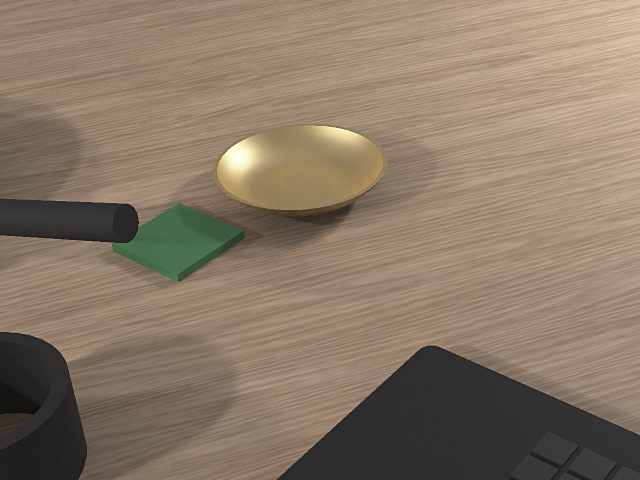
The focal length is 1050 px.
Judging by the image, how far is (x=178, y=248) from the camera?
25.94 inches

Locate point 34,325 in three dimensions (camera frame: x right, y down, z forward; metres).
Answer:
(-0.166, 0.050, 0.610)

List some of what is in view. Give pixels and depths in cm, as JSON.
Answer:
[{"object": "tile", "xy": [179, 242], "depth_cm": 66.5}]

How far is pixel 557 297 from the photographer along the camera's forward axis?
60.5cm

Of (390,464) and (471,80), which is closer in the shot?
(390,464)

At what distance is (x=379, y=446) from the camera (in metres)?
0.50

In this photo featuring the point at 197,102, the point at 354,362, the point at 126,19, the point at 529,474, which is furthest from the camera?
the point at 126,19

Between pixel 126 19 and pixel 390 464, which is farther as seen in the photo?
pixel 126 19

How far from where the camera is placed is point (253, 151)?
744 millimetres

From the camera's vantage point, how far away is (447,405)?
1.695ft

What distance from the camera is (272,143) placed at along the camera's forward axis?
751 millimetres

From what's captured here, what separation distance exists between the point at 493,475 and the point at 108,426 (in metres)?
0.20

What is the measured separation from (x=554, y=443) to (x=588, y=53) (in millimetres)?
484

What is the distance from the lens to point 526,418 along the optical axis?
506mm

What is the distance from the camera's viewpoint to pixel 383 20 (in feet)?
3.19

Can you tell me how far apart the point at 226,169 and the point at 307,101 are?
0.473 feet

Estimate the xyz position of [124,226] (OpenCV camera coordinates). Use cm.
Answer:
(-10.7, -0.7, 57.4)

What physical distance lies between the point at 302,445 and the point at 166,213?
9.22 inches
